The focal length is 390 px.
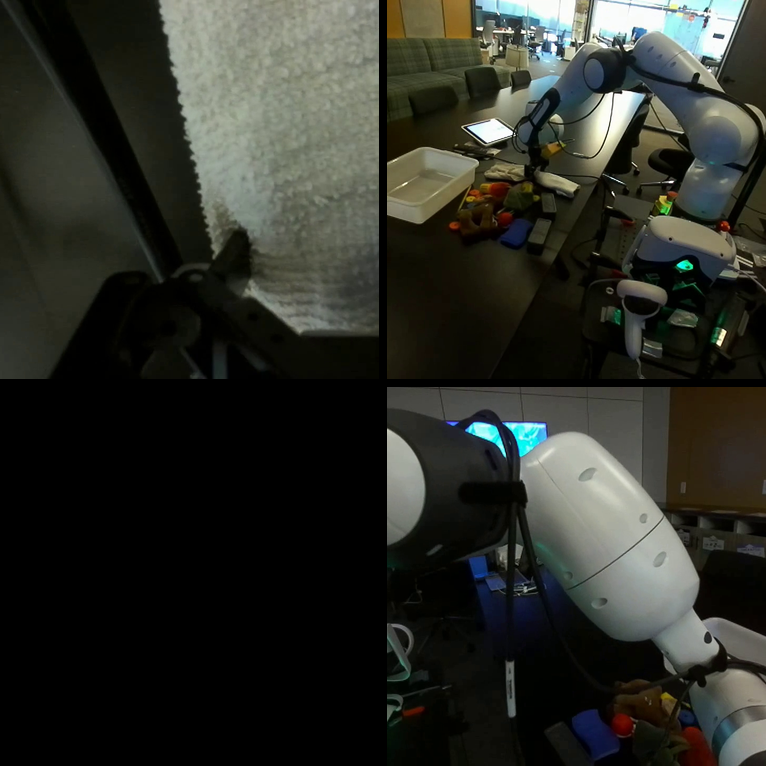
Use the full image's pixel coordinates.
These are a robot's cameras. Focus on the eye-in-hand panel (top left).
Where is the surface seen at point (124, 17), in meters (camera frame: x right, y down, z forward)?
(-0.024, -0.064, 0.149)

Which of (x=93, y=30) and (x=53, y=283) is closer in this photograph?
(x=93, y=30)

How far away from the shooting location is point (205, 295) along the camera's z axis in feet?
0.33

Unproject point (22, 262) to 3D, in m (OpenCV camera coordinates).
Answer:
(-0.077, 0.034, 0.192)

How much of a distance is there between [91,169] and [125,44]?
0.05 metres

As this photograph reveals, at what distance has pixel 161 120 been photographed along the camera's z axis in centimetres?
15.7

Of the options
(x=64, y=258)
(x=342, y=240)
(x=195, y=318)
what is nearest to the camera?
(x=195, y=318)

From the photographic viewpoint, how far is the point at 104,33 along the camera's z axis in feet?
0.50

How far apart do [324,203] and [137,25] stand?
0.10 meters

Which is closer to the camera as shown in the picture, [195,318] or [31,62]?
[195,318]

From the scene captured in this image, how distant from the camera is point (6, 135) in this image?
174mm

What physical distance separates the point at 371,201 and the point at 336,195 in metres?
0.01

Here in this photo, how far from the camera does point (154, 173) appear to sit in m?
0.16

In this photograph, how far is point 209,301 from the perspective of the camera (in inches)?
3.84

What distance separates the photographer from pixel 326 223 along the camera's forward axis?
126mm

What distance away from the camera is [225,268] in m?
0.12

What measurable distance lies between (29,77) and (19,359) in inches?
5.56

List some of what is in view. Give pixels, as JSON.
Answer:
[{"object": "cloth", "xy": [319, 132]}, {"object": "black cable", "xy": [114, 158]}]
